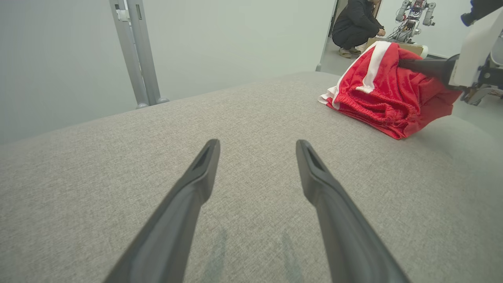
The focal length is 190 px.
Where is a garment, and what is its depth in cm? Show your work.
Pixel: (385, 94)
Endpoints: (352, 63), (425, 125)
Size in the image = sqrt((425 - 352)^2 + (125 - 63)^2) = 96 px
Physical size: about 14.9 cm
Depth = focal length * physical size / size in the image = 190 * 14.9 / 96 = 29.5 cm
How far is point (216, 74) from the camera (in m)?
0.730
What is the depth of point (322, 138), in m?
0.261
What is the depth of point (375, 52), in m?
0.314
